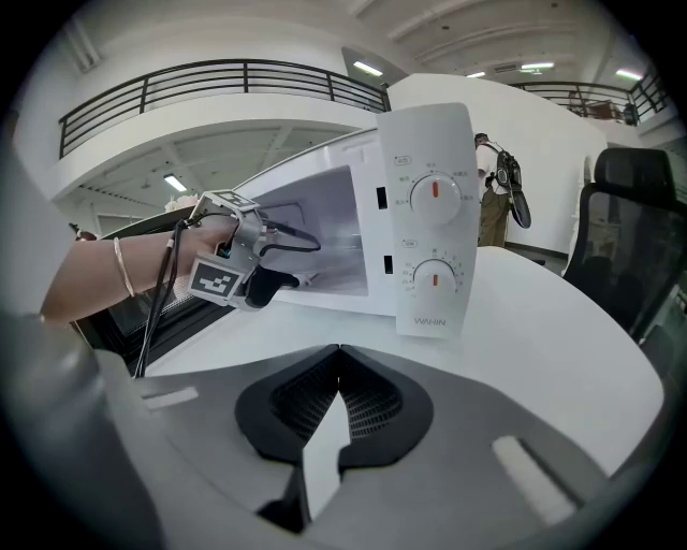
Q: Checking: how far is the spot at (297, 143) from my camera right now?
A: The spot at (297, 143) sits about 112.3 in away.
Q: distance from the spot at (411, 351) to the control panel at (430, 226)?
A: roughly 6.4 in
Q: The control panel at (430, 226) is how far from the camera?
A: Somewhere near 5.0 in.
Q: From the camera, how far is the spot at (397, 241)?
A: The depth is 5.7 in.
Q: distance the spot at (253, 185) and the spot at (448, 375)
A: That's roughly 12.1 in.
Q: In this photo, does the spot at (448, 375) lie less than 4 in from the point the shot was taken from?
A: Yep
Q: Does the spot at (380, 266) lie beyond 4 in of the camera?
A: Yep
